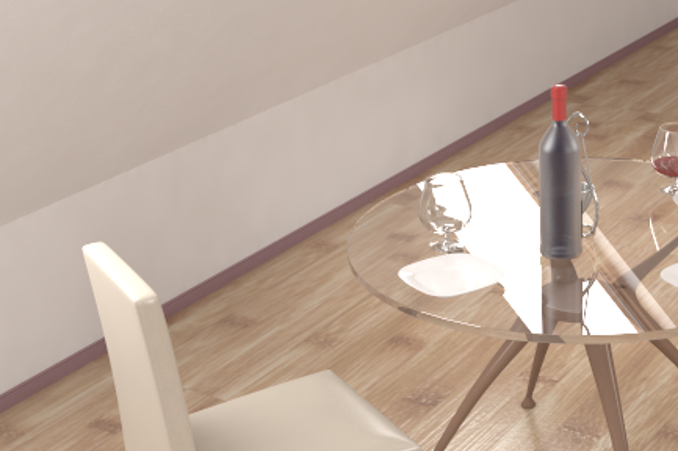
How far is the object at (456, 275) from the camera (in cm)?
334.5
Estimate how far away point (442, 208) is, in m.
3.462
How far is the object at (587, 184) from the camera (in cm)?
353.2
